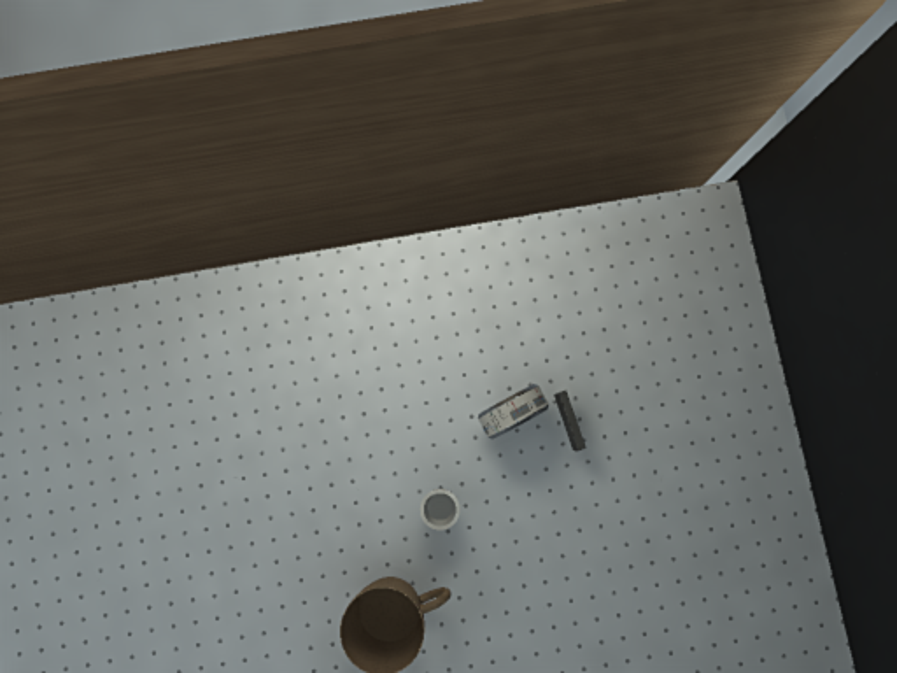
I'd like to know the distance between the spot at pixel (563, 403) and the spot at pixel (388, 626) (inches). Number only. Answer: 13.7
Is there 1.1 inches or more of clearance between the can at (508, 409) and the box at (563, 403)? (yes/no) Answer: No
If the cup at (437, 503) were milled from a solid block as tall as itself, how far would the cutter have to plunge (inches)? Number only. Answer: 1.5
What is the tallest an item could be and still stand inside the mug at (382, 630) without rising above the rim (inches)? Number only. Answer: 4.1
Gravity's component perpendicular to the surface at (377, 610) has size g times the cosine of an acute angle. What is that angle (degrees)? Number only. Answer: 0
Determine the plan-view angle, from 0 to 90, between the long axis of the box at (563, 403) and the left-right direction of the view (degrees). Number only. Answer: 72
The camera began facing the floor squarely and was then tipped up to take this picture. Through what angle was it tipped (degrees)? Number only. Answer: 8
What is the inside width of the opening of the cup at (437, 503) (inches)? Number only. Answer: 1.6
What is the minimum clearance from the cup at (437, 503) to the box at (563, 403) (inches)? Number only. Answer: 6.3
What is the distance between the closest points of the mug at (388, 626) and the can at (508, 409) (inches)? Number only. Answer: 7.2
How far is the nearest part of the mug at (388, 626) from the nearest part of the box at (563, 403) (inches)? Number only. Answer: 8.9
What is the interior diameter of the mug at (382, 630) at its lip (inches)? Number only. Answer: 3.6
